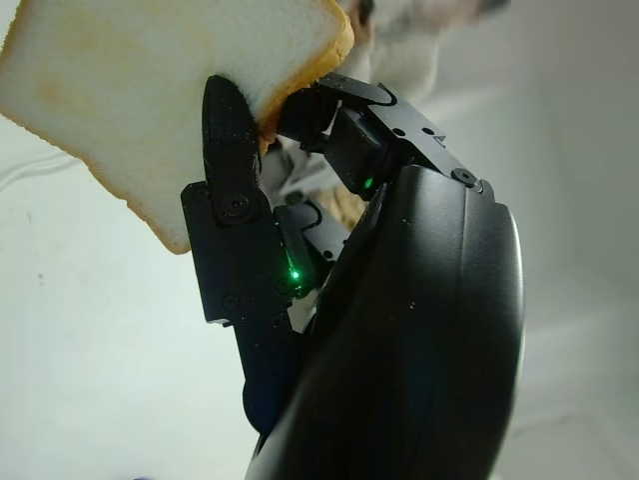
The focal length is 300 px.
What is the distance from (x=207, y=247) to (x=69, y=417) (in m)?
0.33

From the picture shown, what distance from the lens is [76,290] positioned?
1.093ft

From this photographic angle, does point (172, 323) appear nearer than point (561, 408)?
Yes

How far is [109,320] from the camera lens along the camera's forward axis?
13.99 inches

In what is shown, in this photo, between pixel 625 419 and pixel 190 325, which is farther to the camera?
pixel 625 419

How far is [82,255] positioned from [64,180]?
0.10 meters

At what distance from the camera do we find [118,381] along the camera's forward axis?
1.105 feet

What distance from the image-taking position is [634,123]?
0.90 m

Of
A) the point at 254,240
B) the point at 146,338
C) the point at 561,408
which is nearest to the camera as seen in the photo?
the point at 254,240

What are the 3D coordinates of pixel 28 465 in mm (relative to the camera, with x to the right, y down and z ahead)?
(-232, 188, 234)

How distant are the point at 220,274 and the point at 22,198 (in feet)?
1.24

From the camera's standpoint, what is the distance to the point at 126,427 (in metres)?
0.33

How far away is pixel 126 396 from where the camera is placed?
339mm

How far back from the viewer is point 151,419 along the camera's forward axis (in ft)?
1.17

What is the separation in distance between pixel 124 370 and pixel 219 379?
0.17 metres

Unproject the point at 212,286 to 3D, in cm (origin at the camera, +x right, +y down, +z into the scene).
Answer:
(-2.4, 1.2, 7.2)

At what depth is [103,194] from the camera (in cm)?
41.5
